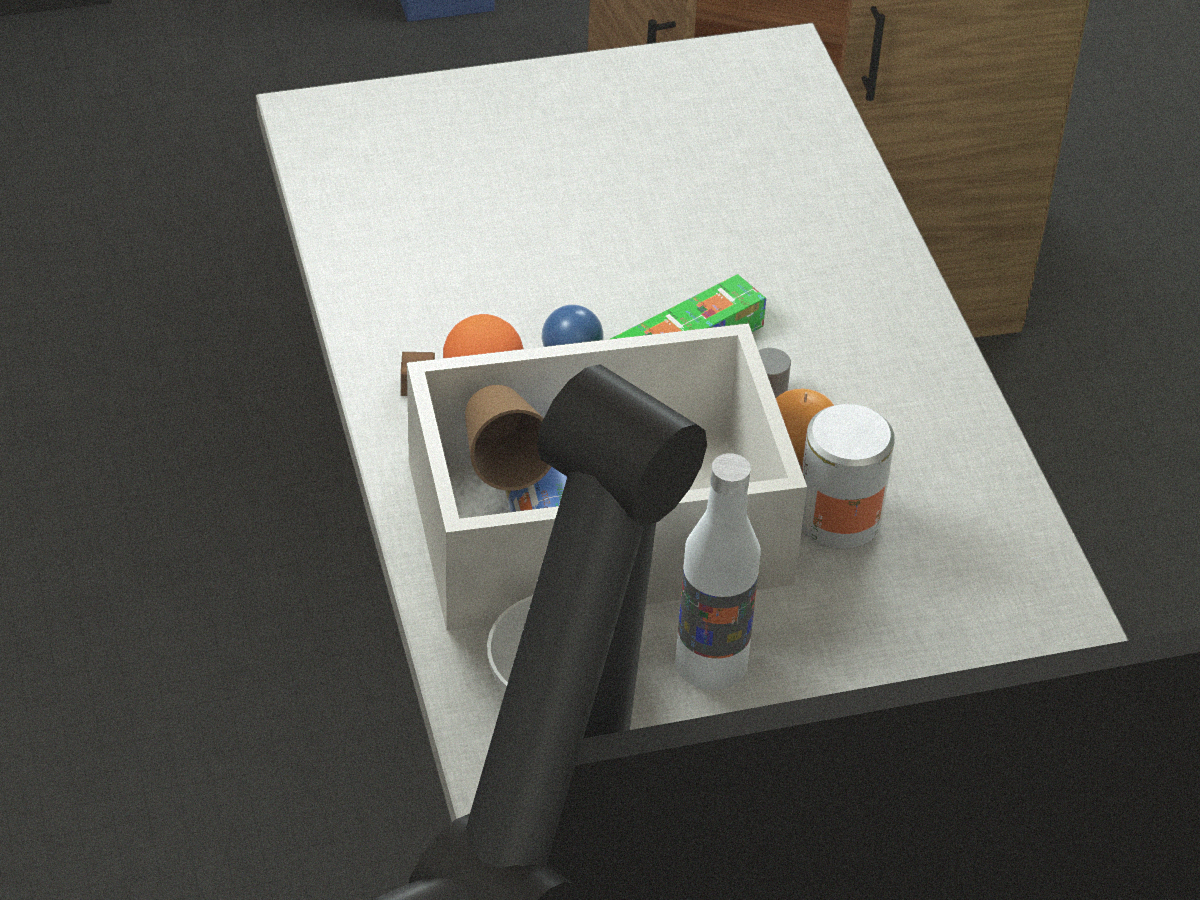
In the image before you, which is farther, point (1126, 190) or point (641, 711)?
point (1126, 190)

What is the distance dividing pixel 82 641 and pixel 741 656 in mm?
1432

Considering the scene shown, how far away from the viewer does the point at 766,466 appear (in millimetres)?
2378

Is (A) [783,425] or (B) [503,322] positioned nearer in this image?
(A) [783,425]

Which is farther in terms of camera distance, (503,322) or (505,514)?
(503,322)

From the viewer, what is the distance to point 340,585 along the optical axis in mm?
3577

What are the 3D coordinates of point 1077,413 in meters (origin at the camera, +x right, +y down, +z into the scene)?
(0.656, -0.050, 3.850)

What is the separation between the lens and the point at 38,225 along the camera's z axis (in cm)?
404.4

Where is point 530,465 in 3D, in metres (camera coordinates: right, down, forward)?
(-0.059, 0.013, 2.360)

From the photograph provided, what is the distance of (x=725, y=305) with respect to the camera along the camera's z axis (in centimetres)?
257.5

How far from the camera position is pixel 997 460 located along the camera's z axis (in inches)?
98.40

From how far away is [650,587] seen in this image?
234.9cm

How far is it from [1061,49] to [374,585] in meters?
1.12

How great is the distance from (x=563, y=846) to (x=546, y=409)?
683mm

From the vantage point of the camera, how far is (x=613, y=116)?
2823 mm

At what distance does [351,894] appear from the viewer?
3241 millimetres

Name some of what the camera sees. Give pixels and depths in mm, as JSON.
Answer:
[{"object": "bottle", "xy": [719, 583], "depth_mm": 2207}, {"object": "ball", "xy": [571, 326], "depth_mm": 2524}]

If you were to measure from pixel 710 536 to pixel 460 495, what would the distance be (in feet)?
1.07
